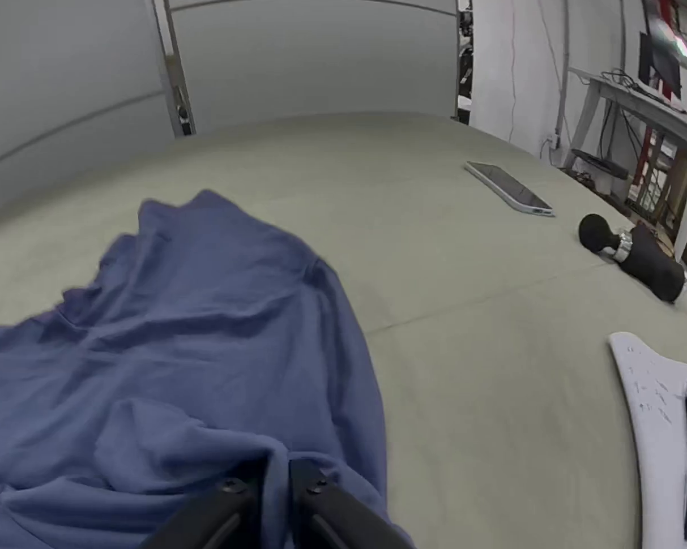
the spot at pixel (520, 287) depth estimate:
255 mm
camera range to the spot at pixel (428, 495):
126 mm
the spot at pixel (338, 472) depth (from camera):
100 mm
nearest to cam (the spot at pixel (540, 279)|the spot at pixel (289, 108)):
The spot at pixel (540, 279)
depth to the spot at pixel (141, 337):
157 mm
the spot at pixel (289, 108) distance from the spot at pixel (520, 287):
1157 mm
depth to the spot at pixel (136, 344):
155 mm
